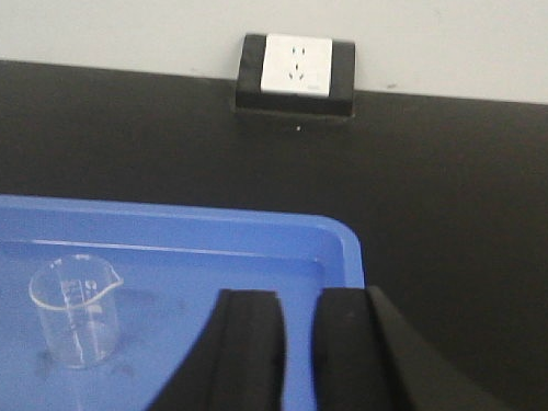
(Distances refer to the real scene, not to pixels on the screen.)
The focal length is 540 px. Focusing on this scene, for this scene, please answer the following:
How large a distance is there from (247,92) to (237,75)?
0.321 feet

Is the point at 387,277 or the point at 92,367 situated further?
the point at 387,277

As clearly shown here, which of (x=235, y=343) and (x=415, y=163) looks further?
(x=415, y=163)

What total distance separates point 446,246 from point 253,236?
17.0cm

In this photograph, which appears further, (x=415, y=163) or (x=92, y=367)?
(x=415, y=163)

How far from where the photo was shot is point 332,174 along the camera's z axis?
554 millimetres

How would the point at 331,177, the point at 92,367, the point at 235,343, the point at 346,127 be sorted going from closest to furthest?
the point at 235,343 → the point at 92,367 → the point at 331,177 → the point at 346,127

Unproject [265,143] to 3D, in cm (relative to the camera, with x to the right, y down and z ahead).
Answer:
(-0.9, -7.0, 60.2)

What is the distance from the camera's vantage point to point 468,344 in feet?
1.280

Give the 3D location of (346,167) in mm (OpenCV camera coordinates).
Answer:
(77, -40, 565)

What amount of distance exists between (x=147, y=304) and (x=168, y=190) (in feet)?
0.494

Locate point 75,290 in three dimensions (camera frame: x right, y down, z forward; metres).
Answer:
(-0.128, 0.055, 0.362)

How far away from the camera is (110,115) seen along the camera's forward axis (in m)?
0.636

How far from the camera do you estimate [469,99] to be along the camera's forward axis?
0.723 metres

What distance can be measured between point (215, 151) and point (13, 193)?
194 mm

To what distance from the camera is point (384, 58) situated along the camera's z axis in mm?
702

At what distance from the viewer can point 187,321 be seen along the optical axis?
39.1 cm

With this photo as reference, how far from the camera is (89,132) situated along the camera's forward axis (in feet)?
1.988

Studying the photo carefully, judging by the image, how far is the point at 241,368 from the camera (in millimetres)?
86

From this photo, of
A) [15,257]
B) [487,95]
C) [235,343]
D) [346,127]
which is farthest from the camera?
[487,95]

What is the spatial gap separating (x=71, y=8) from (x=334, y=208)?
453 millimetres

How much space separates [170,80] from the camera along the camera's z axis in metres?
0.721
